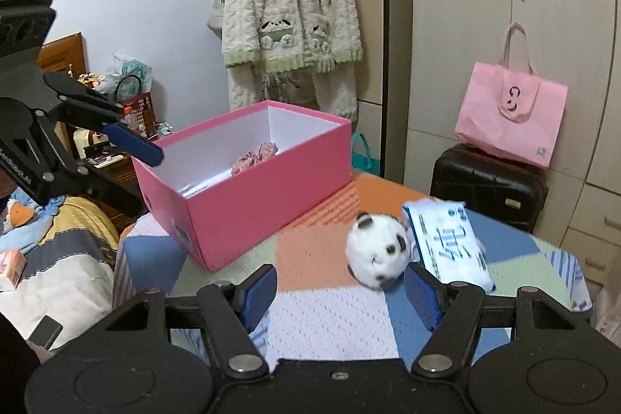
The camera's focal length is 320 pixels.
Prompt: In a swap of the fluffy white robe and the blue-and-white tissue pack, is the blue-and-white tissue pack's trip across the image toward the right or left?
Response: left

Prompt: To list the fluffy white robe after the blue-and-white tissue pack when naming things across the image from one edge to the other, which edge, left or right, do you begin at?
Response: right

Prompt: Pushing it toward the image centre, which direction does the black suitcase at [489, 188] go: left or right?
Response: left

Prompt: To push the black suitcase at [489, 188] off the nearer of the photo's left and right edges, which side of it do I poke, right or left?
Response: left

Prompt: When the pink tote bag at [510, 114] is dragged toward the photo's centre, which side of it leads, right or left?
Response: left

